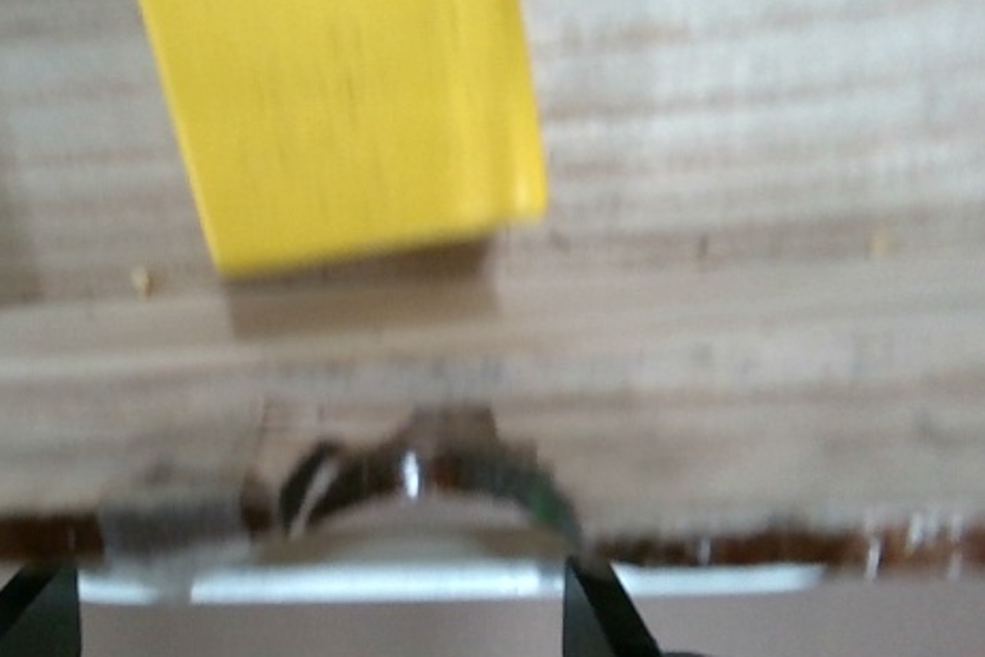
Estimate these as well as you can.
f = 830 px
Lining up the fingers on the yellow block at [335, 84] means moving them 4 mm right and 99 mm up.
The TCP must translate sideways to align with the handle at [410, 577], by 16 mm right.
Relative to where the jaws point in the wrist view, the handle at [410, 577] is 22 mm up.
